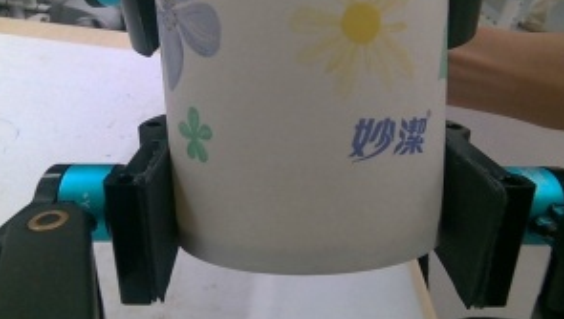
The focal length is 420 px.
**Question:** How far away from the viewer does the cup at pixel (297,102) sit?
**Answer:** 7.2 cm.

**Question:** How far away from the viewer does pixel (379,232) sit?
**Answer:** 8.0 cm.

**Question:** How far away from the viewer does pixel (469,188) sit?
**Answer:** 8.5 cm.

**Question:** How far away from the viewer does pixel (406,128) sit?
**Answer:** 7.8 cm.

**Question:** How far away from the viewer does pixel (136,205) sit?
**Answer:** 7.5 cm.

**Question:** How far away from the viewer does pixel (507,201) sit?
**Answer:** 7.6 cm.

